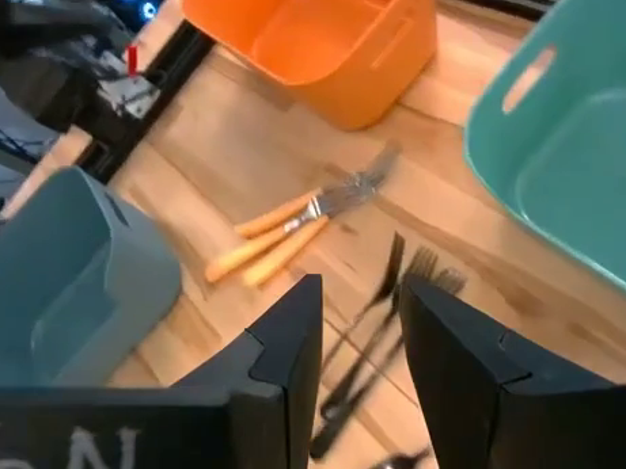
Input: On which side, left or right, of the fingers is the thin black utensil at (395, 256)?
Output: right
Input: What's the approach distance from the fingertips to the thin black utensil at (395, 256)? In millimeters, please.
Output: Roughly 281 millimeters ahead of the tips.
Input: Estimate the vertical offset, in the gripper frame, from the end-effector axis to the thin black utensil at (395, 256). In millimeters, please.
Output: Go 120 millimeters down.
